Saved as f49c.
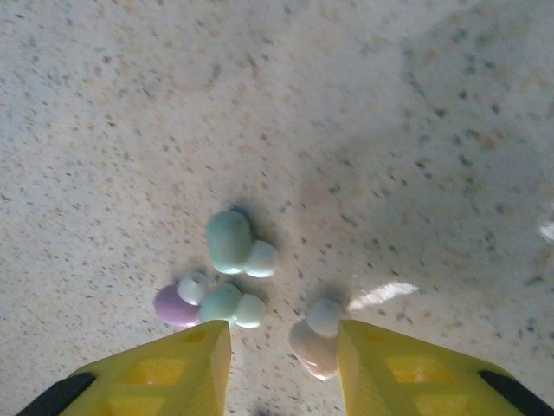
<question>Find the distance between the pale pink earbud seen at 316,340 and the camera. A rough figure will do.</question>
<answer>0.12 m</answer>
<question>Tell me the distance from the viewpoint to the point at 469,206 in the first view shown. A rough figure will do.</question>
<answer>0.09 m</answer>
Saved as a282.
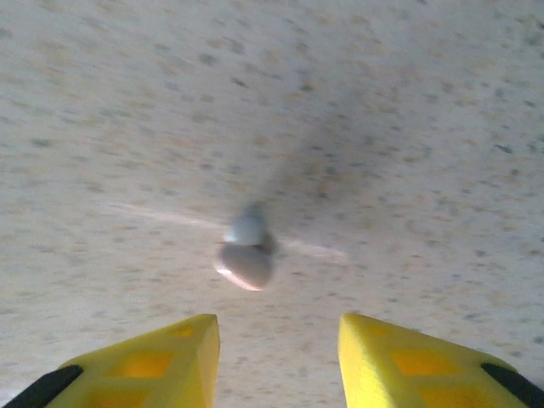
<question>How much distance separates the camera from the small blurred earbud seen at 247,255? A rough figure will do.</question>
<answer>0.13 m</answer>
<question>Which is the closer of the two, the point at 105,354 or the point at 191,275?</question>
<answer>The point at 105,354</answer>
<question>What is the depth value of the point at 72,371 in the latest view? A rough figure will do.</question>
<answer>0.06 m</answer>
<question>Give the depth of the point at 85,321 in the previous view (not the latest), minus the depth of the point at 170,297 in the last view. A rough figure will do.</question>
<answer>0.05 m</answer>
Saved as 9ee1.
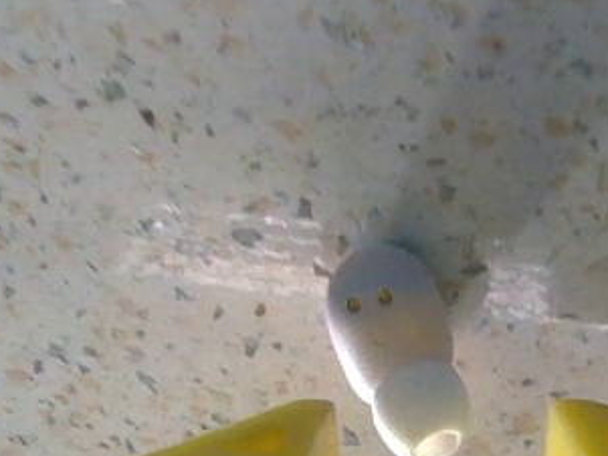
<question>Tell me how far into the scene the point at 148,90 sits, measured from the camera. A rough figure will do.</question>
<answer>0.11 m</answer>
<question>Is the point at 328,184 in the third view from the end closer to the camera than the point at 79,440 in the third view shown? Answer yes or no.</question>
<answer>Yes</answer>
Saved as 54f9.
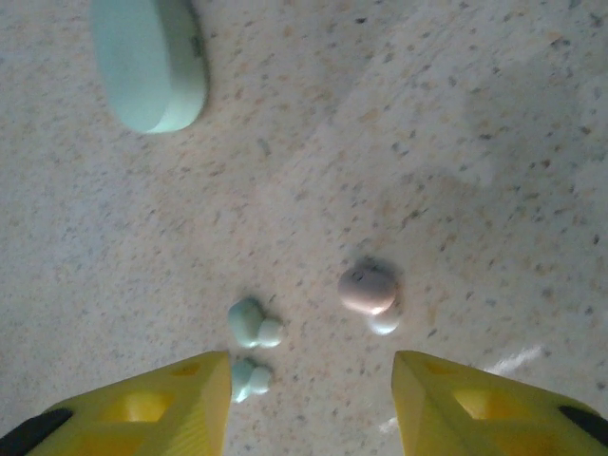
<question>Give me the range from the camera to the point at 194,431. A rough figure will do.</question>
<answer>0.07 m</answer>
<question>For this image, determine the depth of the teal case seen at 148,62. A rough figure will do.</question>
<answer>0.14 m</answer>
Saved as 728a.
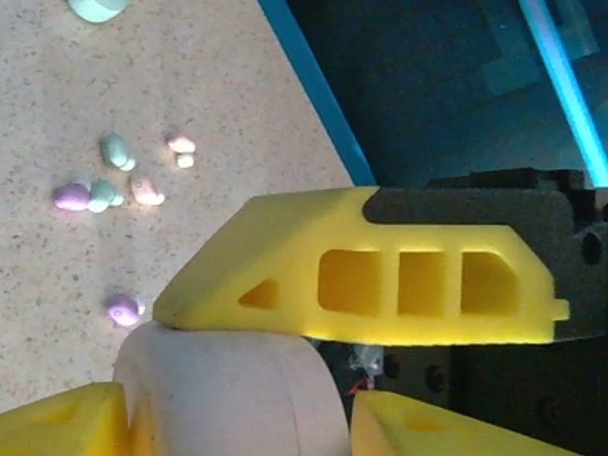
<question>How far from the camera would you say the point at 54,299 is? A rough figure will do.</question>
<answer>0.33 m</answer>
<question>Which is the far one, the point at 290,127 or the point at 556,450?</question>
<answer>The point at 290,127</answer>
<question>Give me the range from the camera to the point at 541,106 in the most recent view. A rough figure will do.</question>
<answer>0.60 m</answer>
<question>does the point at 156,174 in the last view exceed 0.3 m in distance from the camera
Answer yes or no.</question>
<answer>Yes</answer>
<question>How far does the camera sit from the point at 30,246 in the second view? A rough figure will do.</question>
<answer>0.14 m</answer>
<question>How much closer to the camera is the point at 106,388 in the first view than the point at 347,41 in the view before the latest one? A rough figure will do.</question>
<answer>0.07 m</answer>
